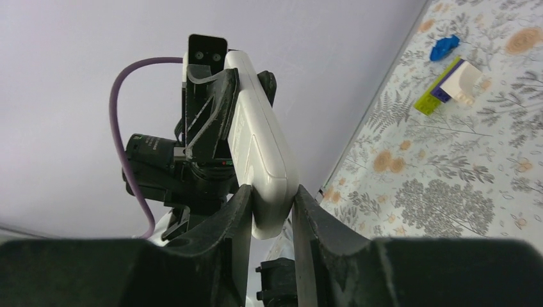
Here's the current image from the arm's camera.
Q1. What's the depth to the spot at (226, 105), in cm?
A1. 17.0

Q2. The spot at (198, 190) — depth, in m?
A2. 0.316

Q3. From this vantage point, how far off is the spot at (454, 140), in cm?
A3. 40.8

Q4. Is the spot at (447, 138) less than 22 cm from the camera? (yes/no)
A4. No

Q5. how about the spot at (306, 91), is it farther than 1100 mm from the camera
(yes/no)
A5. No

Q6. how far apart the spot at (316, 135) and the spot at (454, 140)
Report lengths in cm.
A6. 35.8

